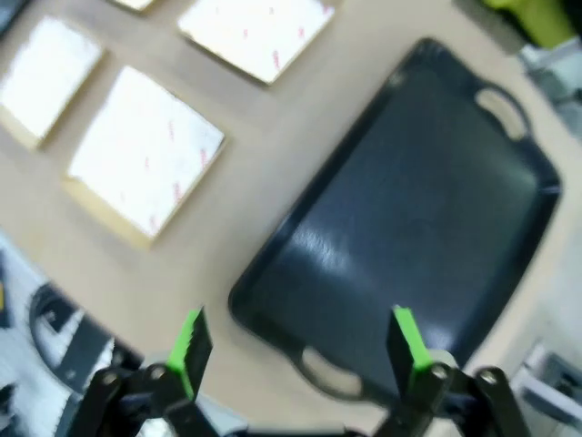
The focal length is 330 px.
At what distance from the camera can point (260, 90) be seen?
1.071ft

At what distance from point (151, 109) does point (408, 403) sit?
345 mm

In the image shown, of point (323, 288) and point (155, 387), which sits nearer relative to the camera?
point (155, 387)

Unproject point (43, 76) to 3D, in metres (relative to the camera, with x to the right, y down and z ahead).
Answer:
(-0.311, -0.187, 0.296)

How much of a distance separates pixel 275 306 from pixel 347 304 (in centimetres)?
7.6

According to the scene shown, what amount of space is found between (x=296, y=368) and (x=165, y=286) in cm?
16.0

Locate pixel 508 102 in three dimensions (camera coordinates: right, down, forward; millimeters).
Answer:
(279, -159, 339)

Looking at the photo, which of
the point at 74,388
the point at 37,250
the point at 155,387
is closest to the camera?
the point at 155,387

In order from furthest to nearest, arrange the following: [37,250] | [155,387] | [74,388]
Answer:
[74,388] > [37,250] > [155,387]

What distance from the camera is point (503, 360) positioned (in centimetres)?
37.7

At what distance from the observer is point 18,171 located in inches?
11.77

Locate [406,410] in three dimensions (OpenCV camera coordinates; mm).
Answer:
(32, 52, 79)

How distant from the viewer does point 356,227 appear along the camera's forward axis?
0.337m

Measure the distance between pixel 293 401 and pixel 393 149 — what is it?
0.305m

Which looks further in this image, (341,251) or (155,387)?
(341,251)

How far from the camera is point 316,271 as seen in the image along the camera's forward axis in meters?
0.335

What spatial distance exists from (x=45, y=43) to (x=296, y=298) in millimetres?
454

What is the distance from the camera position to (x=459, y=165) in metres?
0.348

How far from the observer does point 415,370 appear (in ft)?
0.323

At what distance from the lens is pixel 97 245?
31.6 centimetres

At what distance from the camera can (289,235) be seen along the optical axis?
32.9 centimetres

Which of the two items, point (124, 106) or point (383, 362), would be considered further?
point (383, 362)

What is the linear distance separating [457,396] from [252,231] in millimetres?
268
